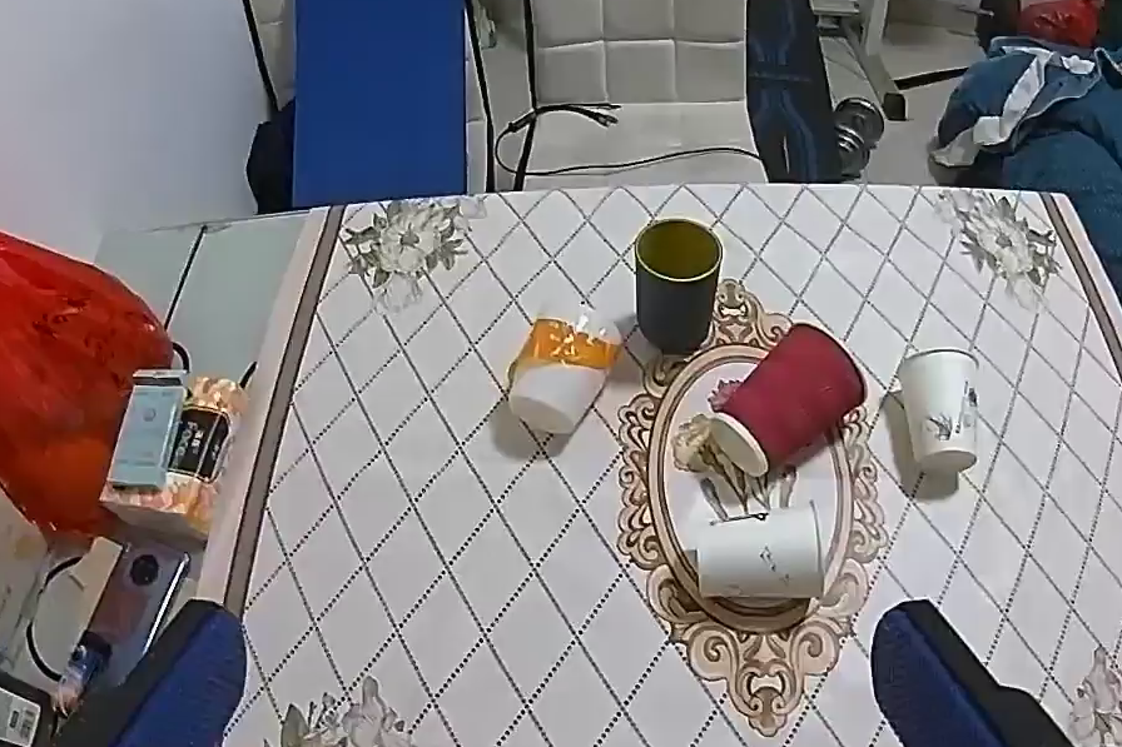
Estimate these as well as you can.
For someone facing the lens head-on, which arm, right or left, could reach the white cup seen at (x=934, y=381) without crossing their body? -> left
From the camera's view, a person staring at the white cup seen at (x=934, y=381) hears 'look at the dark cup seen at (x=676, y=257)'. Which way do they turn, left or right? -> left
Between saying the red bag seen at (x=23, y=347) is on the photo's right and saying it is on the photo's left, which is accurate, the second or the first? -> the second
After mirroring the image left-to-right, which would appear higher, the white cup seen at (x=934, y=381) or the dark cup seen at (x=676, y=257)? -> the dark cup
